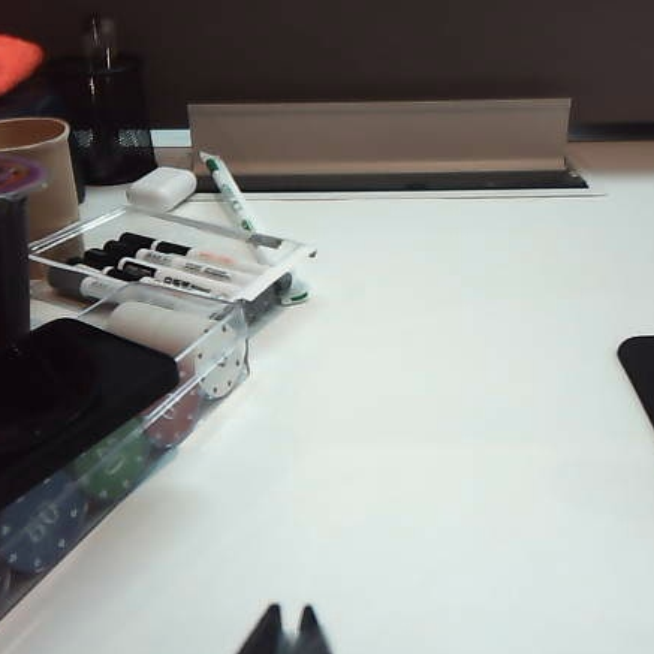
Looking down the gripper's axis, how far ahead of the tips is the spot located at (x=169, y=270) in mm? 336 mm
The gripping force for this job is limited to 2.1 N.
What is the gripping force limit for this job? 2.1 N
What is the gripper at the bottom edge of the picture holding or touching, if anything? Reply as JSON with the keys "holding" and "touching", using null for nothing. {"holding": null, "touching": null}
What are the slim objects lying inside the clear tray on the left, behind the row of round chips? Marker pens
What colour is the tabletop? The tabletop is white.
